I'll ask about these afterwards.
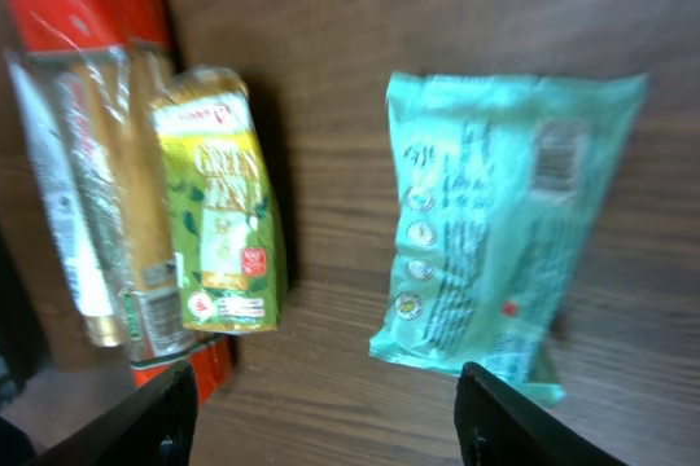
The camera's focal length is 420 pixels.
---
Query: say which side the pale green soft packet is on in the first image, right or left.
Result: Right
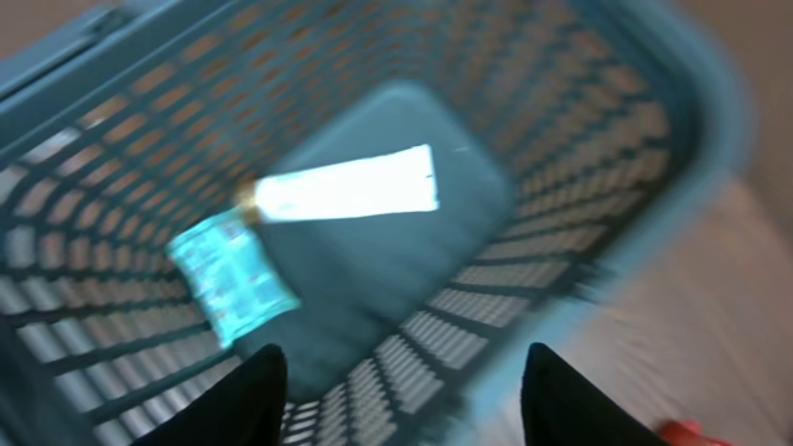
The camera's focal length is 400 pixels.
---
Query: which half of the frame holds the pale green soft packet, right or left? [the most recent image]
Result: Left
